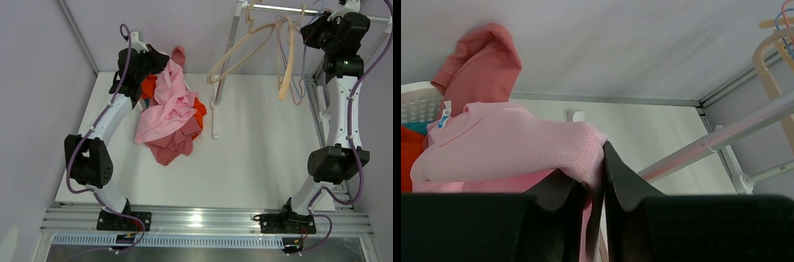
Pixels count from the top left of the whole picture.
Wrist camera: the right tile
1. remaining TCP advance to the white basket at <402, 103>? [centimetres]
roughly 15.5 centimetres
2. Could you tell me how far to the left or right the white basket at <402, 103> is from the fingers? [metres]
0.254 metres left
